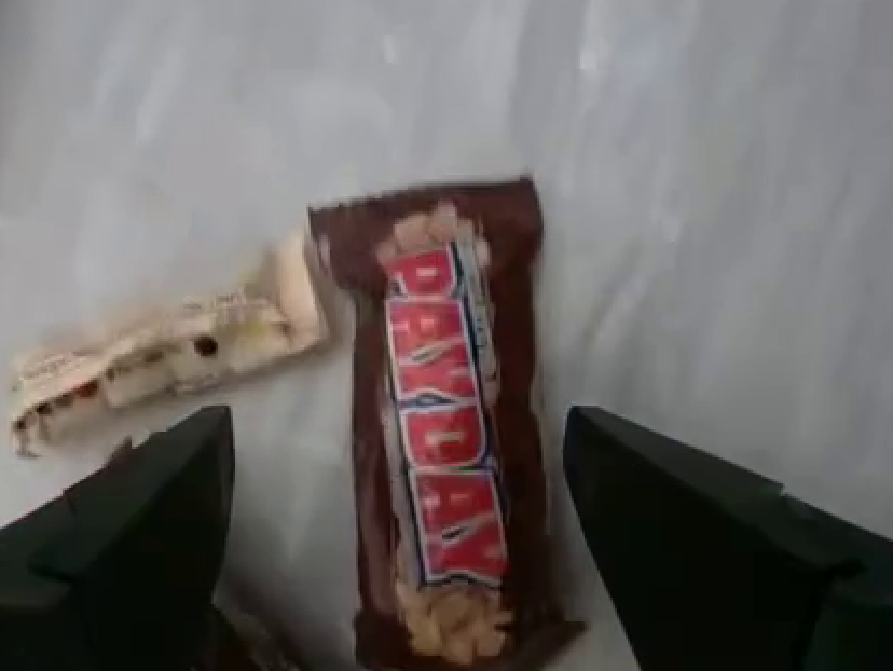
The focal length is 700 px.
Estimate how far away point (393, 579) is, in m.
0.111
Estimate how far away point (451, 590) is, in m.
0.107
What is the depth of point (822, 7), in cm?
12.5
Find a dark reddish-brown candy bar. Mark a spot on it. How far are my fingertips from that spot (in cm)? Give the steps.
Where the fingertips would meet: pixel (409, 449), depth ≈ 11.0 cm
Dark reddish-brown candy bar: pixel (428, 247), depth ≈ 12.0 cm
Ahead = object depth - fingertip depth = 12.0 - 11.0 = 1.0 cm
Right of the fingertips ≈ 0.4 cm
Down from the fingertips ≈ -3.3 cm
Distance = √(ahead² + right² + down²) = √(1.0² + 0.4² + (-3.3)²) = 3.5 cm
